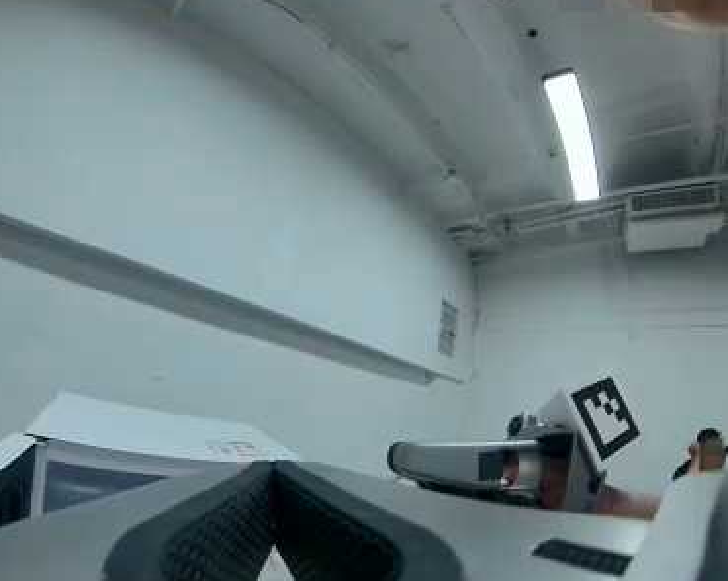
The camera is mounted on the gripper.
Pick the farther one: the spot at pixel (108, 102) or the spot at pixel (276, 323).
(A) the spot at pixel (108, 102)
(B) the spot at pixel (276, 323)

B

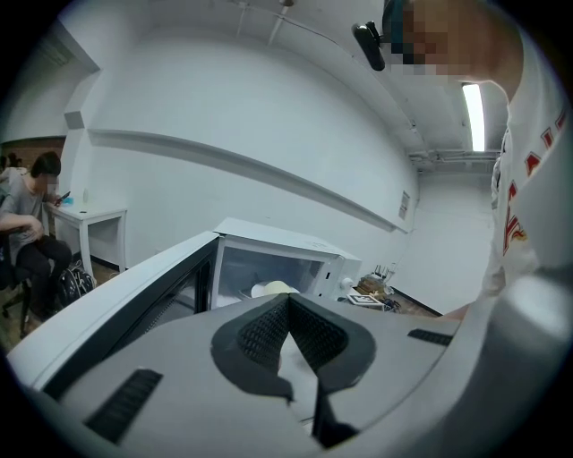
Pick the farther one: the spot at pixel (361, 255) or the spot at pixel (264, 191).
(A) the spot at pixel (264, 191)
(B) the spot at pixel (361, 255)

B

